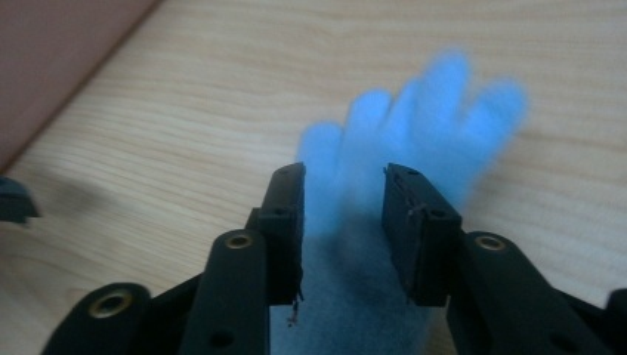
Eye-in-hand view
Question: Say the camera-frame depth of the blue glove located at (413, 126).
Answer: 0.127m

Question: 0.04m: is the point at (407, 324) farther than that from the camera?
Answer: yep

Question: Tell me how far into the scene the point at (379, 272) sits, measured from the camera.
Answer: 0.096m

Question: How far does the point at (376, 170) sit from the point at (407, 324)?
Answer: 0.053m

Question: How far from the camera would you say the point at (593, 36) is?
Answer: 0.147m

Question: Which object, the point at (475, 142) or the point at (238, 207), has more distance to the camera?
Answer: the point at (238, 207)

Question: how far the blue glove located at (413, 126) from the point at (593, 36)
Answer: 0.103m

